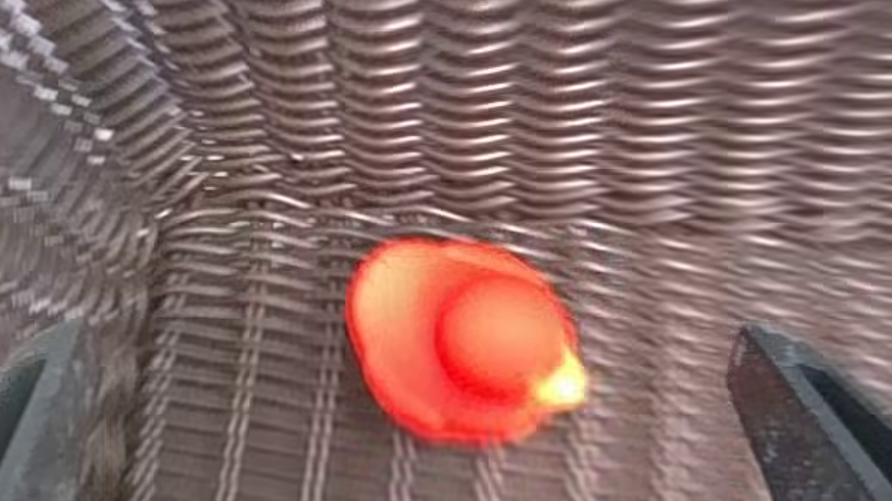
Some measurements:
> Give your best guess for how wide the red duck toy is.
4.9 cm.
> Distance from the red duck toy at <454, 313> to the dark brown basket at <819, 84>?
8.7 cm.
